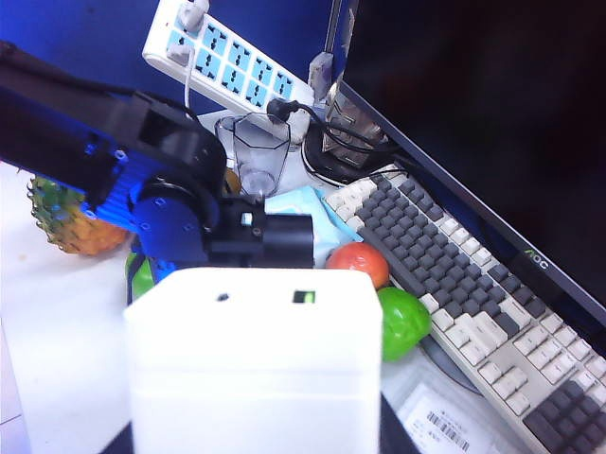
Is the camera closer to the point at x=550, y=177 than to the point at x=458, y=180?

Yes.

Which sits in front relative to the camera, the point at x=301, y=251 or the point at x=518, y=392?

The point at x=301, y=251.

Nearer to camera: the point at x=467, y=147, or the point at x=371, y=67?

The point at x=467, y=147.

